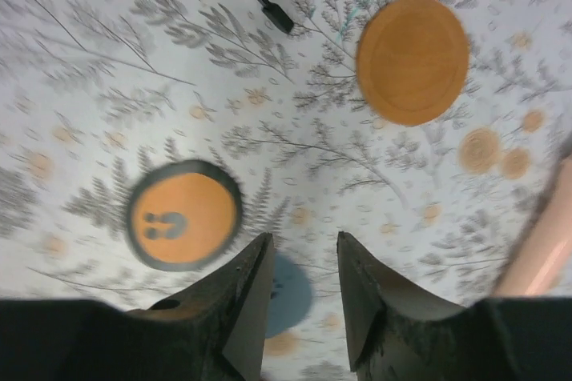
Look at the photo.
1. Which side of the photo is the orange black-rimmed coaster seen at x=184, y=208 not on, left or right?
right
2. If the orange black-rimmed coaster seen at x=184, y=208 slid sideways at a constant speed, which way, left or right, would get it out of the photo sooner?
left
